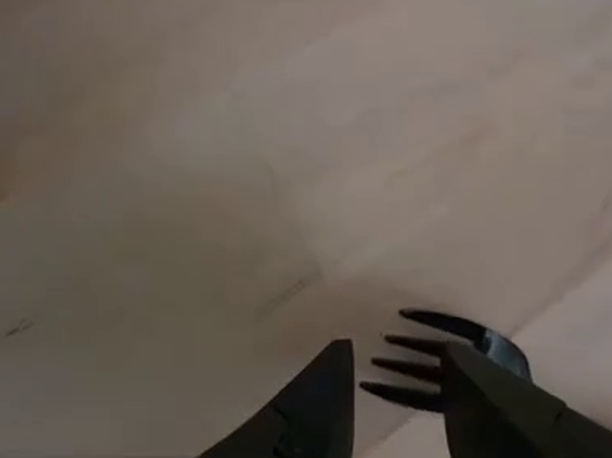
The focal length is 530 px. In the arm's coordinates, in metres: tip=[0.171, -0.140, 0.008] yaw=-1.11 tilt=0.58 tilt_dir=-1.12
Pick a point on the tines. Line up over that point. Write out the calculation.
Tines: pixel (415, 366)
Spot straight below the gripper: (360, 335)
Gap right in the picture ≈ 0.016 m
Gap up in the picture ≈ -0.013 m
Picture right, in the arm's axes = (cos(yaw), sin(yaw)) = (cos(-1.11), sin(-1.11)) = (0.445, -0.896)
Picture up, in the arm's axes = (-sin(yaw), cos(yaw)) = (0.896, 0.445)
Move = gap right × picture right + gap up × picture up = 0.016 × (0.445, -0.896) + (-0.013) × (0.896, 0.445) = (-0.005, -0.020) m
New position = tip + move = (0.171, -0.140) + (-0.005, -0.020) = (0.166, -0.160) m
Distance to move = √((-0.005)² + (-0.020)²) = 0.021 m
Lined up to begin with (within 0.02 m)? 0.021 ≥ 0.02, so no
